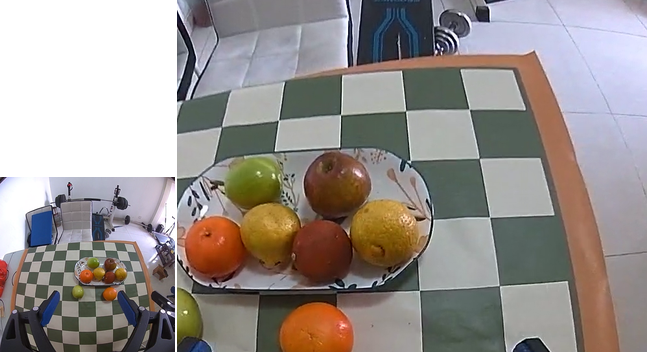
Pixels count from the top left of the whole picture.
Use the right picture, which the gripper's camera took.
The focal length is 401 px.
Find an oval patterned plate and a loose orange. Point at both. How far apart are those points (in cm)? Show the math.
Oval patterned plate: at (402, 174), depth ≈ 41.5 cm
Loose orange: at (315, 334), depth ≈ 32.8 cm
Offset across the image ≈ 16.8 cm
Depth offset = 41.5 - 32.8 = 8.7 cm
Distance = √(offset across the image² + depth offset²) = √(16.8² + 8.7²) = 18.9 cm
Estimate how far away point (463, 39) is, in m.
1.576
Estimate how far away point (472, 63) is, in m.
0.509
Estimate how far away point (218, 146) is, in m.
0.488
